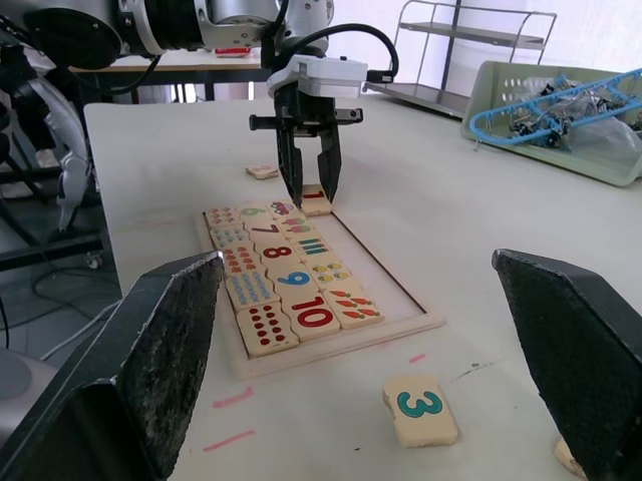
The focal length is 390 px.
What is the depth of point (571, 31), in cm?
74.2
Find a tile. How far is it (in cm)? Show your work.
Location: (424, 423)
Endpoints: (406, 376), (432, 444)
Size in the image = √((432 - 406)² + (444 - 376)²) = 73 px
Actual size ≈ 3.6 cm
Distance = focal length × actual size / size in the image = 390 × 3.6 / 73 = 19.2 cm
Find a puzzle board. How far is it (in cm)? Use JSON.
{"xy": [297, 265], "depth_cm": 28.2}
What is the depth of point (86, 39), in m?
0.312
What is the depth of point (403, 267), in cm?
29.2
